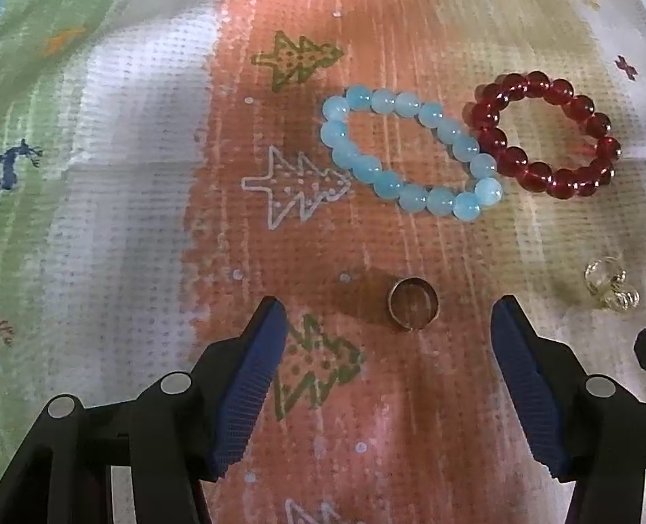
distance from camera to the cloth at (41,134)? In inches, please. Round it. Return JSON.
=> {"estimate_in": 6}
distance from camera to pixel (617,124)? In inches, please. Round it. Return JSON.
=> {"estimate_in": 7}
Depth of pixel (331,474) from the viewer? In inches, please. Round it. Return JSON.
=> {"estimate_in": 5}
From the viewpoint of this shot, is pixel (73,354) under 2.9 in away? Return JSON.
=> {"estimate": false}
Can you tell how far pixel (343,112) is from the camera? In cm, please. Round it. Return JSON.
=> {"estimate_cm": 17}
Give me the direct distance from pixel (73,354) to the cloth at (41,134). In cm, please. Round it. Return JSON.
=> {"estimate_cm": 10}
